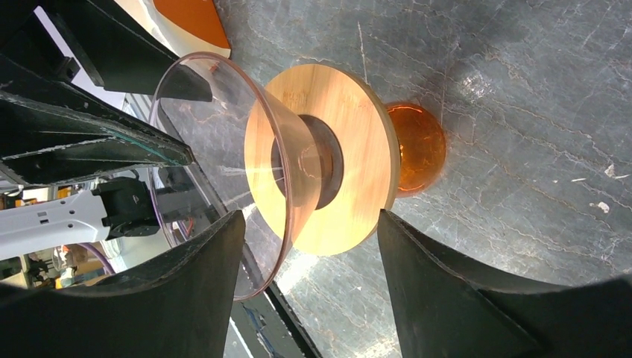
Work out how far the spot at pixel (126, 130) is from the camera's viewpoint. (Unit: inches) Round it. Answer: approx. 6 inches
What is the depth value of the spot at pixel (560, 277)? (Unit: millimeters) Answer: approx. 243 millimeters
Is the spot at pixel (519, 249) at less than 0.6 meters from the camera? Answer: yep
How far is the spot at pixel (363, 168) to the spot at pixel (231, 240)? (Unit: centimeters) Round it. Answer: approx. 8 centimeters
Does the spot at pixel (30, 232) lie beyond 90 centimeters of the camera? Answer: nope
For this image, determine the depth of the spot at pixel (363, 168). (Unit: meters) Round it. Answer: approx. 0.18 meters
